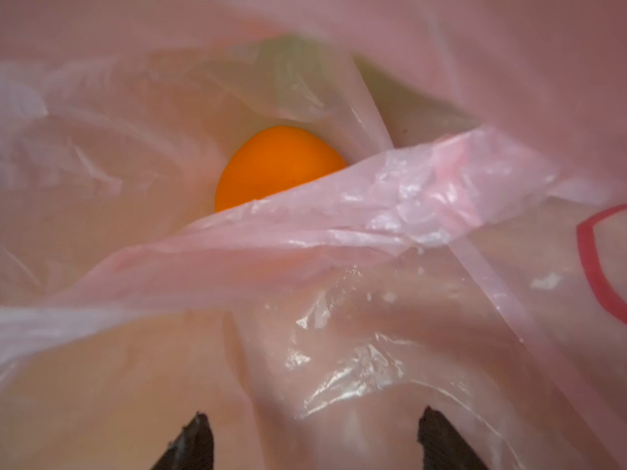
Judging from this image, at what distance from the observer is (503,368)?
132mm

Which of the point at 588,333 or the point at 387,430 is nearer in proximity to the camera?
the point at 588,333

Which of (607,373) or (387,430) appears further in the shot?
(387,430)

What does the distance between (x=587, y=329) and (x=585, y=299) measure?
11mm

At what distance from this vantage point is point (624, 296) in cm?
12.3

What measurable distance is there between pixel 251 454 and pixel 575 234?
0.550ft

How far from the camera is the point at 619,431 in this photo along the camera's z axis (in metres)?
0.11

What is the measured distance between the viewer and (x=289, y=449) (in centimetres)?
15.9

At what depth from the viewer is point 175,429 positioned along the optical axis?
0.553 feet

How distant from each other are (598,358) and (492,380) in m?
0.04

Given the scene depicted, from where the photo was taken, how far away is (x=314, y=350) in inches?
6.80

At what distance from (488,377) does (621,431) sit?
40 millimetres

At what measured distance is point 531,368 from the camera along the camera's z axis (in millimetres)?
128

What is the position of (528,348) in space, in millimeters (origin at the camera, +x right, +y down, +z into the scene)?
(83, 41, 131)

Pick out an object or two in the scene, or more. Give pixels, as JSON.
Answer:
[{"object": "orange fruit", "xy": [274, 166]}]

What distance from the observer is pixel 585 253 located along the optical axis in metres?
0.13

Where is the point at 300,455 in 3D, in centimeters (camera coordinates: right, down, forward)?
(-0.6, 9.4, 15.6)

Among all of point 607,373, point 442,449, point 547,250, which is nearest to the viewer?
point 442,449
